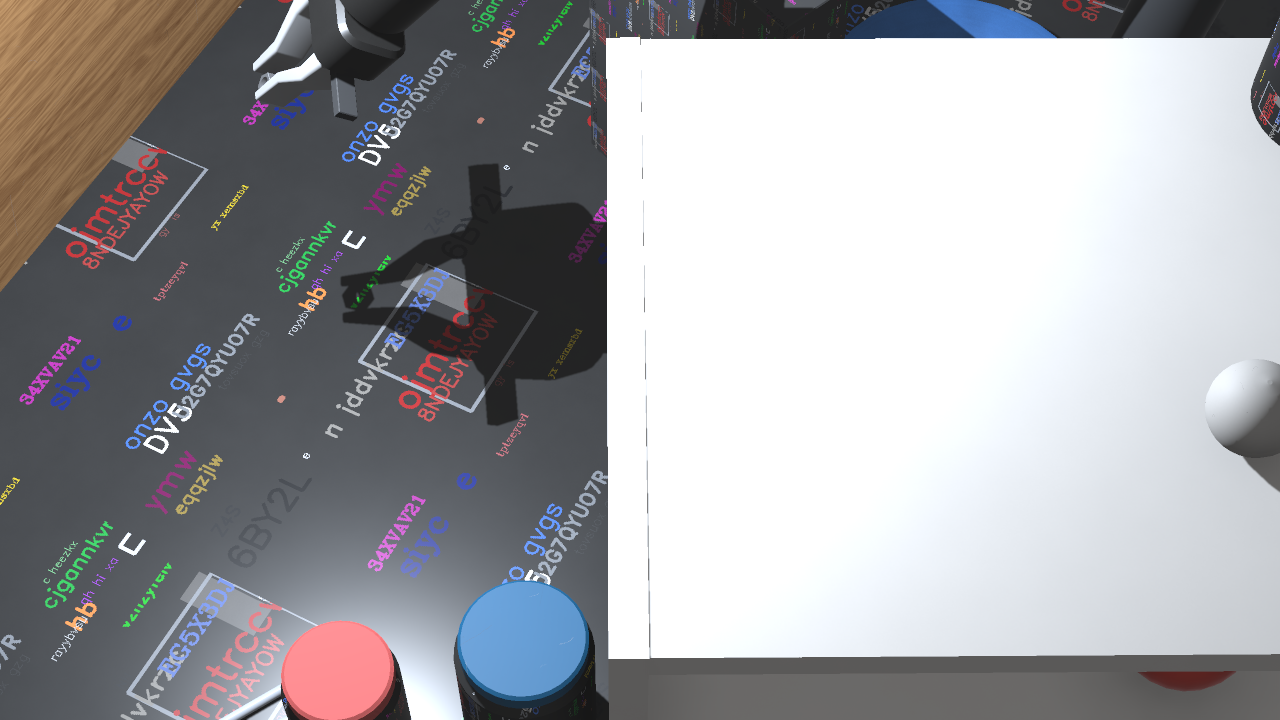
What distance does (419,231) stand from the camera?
4.806 feet

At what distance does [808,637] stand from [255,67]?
58.8 cm

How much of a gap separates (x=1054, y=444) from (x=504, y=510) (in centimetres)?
59.4

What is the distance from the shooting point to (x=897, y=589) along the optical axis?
774mm

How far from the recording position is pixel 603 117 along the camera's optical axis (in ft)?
4.815

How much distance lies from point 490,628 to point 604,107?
45.7 centimetres

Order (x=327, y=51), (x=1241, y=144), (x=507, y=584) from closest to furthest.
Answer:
1. (x=1241, y=144)
2. (x=327, y=51)
3. (x=507, y=584)

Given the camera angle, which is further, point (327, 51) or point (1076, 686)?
point (327, 51)

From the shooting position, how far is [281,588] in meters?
1.305

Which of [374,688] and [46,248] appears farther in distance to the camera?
[46,248]

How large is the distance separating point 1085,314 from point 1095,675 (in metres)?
0.185

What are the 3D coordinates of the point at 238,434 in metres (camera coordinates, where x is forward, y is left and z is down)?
(1.369, 0.278, 0.052)

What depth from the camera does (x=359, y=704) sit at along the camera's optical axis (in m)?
1.117

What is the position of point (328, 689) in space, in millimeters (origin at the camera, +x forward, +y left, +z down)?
(1122, 177, 187)

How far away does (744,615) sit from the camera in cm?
76.7

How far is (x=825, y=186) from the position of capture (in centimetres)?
88.1

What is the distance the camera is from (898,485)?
79.9 centimetres
